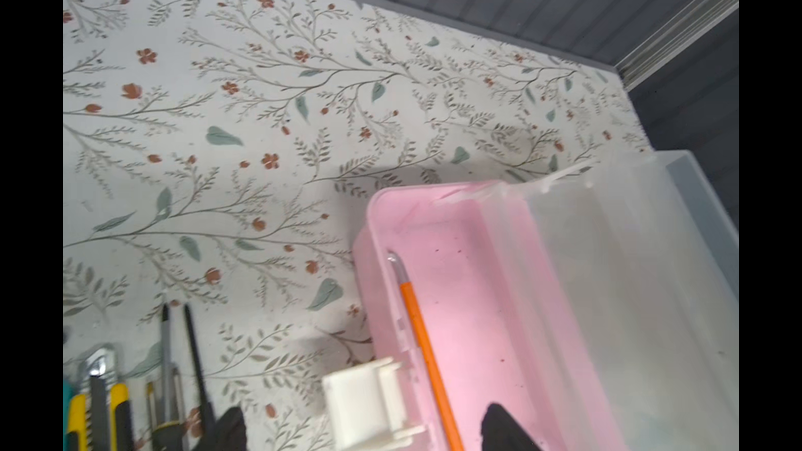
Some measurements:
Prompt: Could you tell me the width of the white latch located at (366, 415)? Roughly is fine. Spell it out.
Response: five centimetres

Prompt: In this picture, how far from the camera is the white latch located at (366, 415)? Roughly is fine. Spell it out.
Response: twenty-three centimetres

